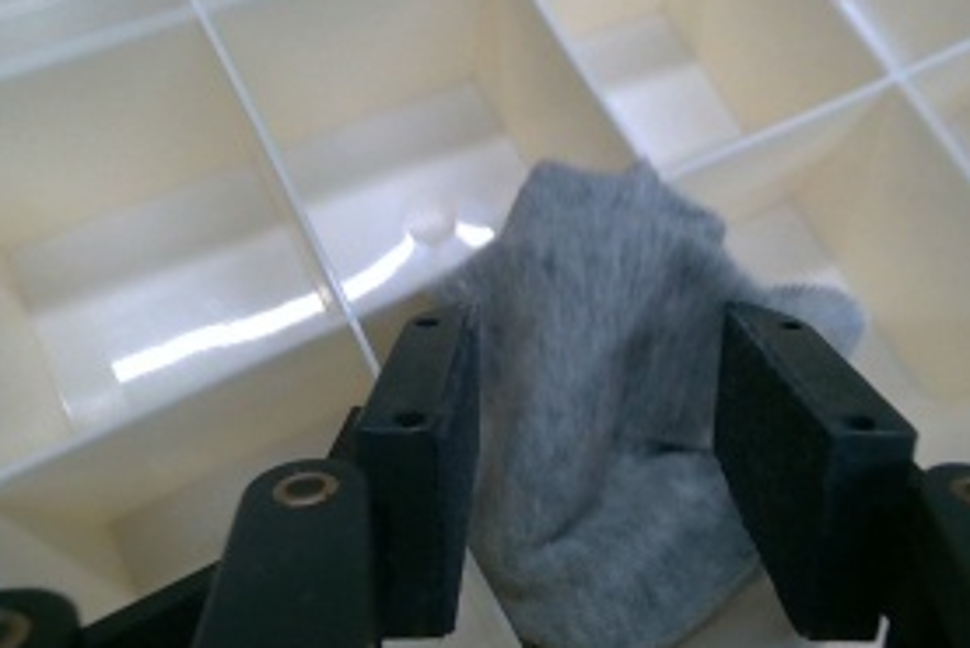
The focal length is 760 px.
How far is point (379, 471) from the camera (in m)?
0.07
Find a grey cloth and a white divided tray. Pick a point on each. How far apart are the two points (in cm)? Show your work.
Grey cloth: at (614, 551), depth: about 11.3 cm
White divided tray: at (176, 120), depth: about 14.9 cm
Offset in the image plane: about 11.1 cm
Depth offset = 14.9 - 11.3 = 3.6 cm
Total distance = sqrt(offset in the image plane^2 + depth offset^2) = sqrt(11.1^2 + 3.6^2) = 11.7 cm
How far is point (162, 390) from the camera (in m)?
0.15
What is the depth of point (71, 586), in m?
0.12
